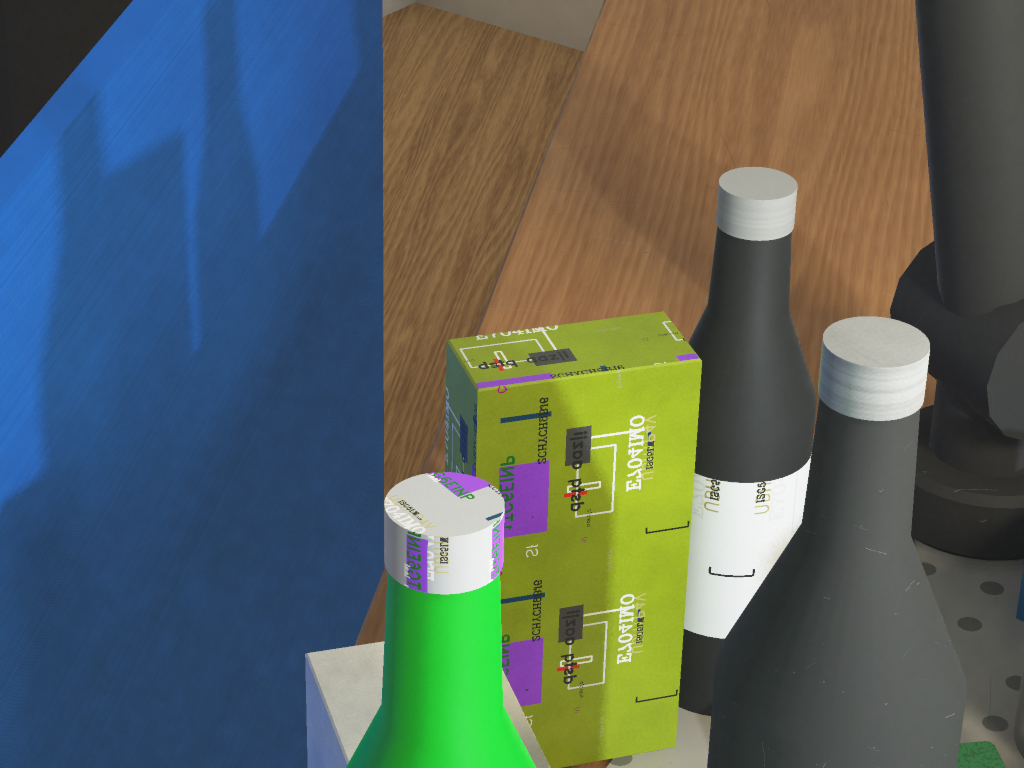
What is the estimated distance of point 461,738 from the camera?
64.3 cm

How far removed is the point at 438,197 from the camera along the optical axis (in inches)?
143.05

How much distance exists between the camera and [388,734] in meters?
0.650

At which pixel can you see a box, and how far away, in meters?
(586, 519), 0.957 meters

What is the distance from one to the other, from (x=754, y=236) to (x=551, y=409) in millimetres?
104

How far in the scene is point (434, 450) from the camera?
123.2 centimetres

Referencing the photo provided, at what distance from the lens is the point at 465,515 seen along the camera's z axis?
0.621 m

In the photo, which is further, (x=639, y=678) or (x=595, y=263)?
(x=595, y=263)

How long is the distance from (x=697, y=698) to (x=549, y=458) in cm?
16.1

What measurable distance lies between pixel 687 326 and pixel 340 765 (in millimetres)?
505

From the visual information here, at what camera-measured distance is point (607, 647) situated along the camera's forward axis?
3.251 feet

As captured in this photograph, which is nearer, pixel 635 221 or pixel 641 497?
pixel 641 497

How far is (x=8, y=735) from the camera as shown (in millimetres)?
1271

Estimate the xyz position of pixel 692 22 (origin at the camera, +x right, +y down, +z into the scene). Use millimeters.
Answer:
(125, -250, 1735)

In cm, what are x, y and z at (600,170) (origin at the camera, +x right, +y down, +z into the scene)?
(5.4, -12.9, 152.0)

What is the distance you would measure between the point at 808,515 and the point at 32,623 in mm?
659

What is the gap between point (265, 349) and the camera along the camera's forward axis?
1.734 m

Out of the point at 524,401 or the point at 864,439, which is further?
the point at 524,401
